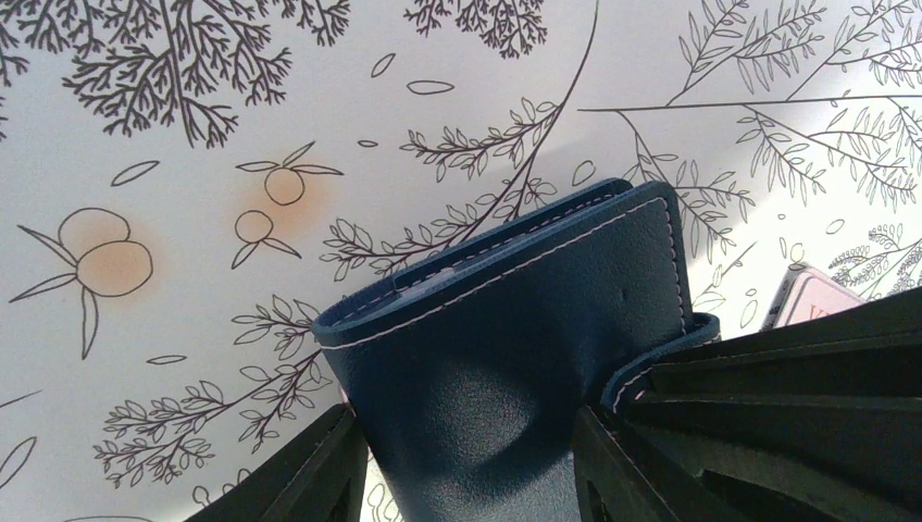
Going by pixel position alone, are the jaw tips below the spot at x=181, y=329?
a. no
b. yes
b
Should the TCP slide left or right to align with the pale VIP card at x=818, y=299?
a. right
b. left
a
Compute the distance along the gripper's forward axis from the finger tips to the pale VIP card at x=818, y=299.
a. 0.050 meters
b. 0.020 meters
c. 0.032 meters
a
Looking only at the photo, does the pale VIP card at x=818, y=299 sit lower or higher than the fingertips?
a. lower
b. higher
b
